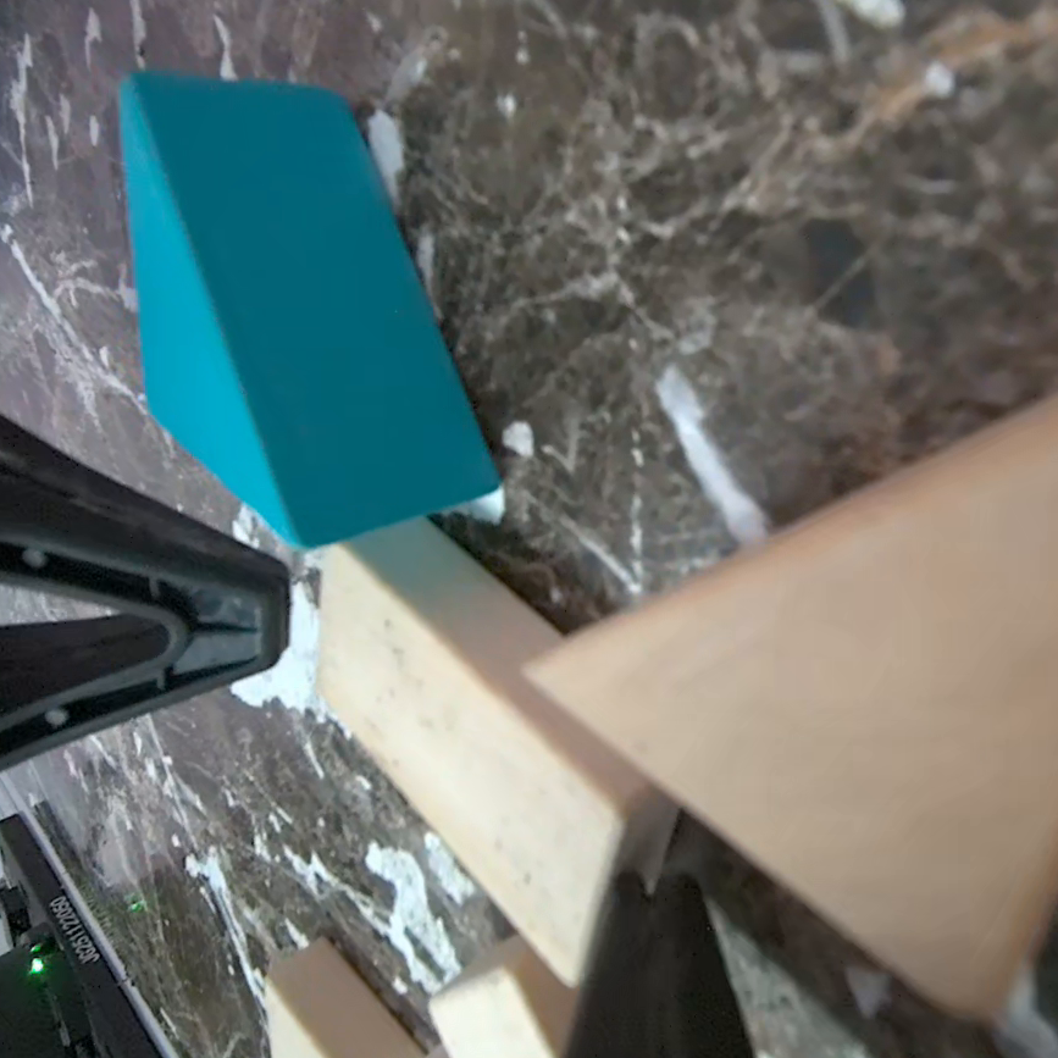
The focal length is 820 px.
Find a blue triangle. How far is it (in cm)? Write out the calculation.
Location: (304, 385)
Edges: (143, 350), (405, 247)
Size in pixels = sqrt((405 - 143)^2 + (350 - 247)^2) = 282 px
True size: about 3.5 cm
Distance from the camera = focal length * true size / size in pixels = 820 * 3.5 / 282 = 10.2 cm
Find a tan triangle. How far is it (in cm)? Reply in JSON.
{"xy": [890, 694], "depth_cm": 4.5}
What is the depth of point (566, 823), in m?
0.09
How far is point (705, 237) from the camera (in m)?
0.08
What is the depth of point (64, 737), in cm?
12.4
